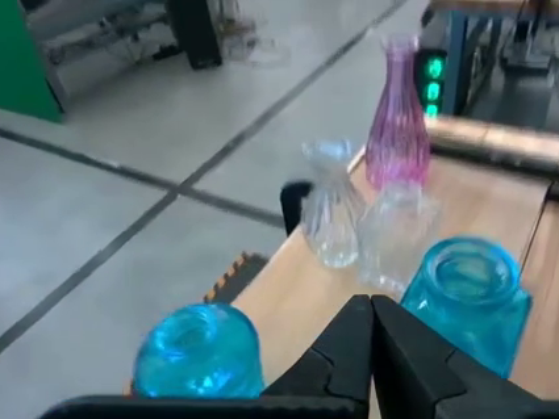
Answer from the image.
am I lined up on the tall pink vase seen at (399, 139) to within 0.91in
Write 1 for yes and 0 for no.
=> 0
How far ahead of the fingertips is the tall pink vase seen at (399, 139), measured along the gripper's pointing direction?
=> 33.2cm
